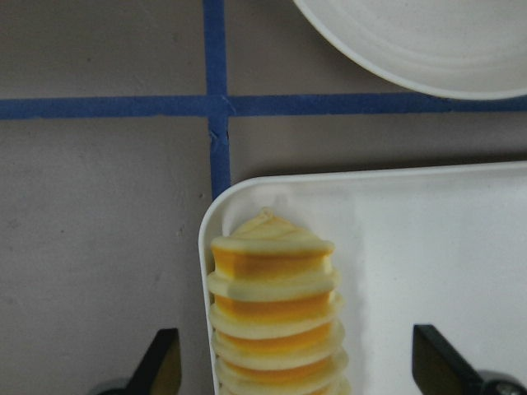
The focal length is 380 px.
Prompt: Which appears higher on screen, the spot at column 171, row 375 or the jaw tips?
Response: The jaw tips are higher in the photo.

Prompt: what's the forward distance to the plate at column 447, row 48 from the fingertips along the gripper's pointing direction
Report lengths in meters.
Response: Looks like 0.032 m.

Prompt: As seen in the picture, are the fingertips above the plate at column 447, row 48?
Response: No.

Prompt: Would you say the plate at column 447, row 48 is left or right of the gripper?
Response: Right!

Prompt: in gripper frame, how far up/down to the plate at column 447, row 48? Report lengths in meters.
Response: It's 0.124 m up.

